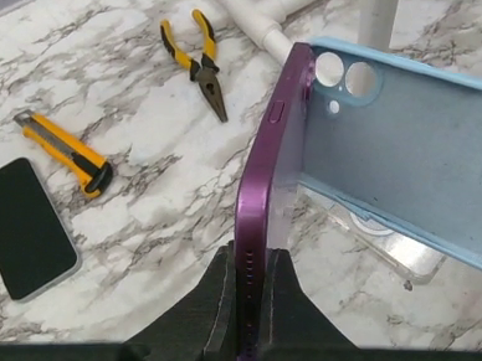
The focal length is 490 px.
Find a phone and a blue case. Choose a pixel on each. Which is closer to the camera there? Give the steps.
Phone: pixel (31, 247), depth ≈ 46.0 cm
Blue case: pixel (426, 155), depth ≈ 21.7 cm
Compare the depths: 21.7 < 46.0
Closer to the camera: blue case
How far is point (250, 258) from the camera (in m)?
0.118
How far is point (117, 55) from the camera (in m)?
0.573
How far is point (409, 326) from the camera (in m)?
0.411
